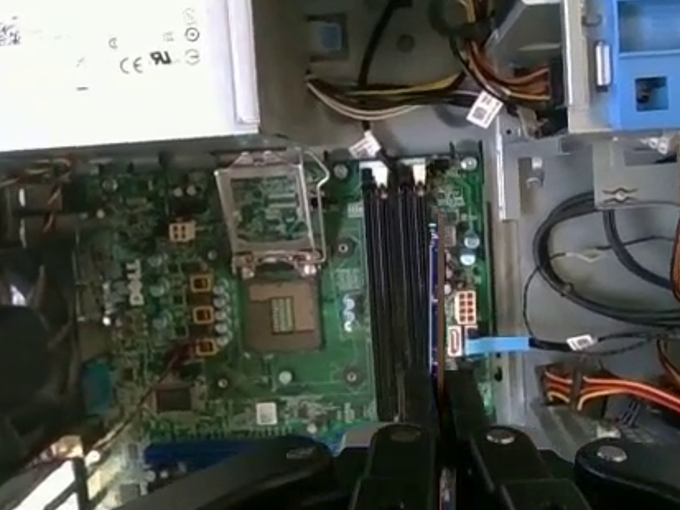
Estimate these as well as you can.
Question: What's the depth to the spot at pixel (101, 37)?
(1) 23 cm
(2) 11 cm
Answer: 1

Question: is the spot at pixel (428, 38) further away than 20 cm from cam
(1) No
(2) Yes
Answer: 2

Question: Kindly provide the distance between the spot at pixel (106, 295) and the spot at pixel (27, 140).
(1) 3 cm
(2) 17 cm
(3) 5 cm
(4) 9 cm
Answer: 2

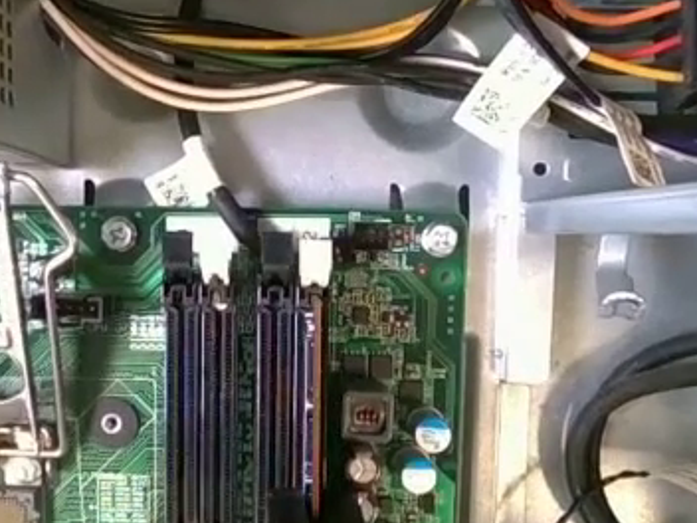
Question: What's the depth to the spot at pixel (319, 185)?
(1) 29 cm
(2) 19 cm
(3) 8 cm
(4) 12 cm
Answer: 2

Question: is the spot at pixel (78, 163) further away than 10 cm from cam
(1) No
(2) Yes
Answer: 2

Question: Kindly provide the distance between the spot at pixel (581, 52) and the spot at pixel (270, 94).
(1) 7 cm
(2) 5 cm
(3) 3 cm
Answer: 1

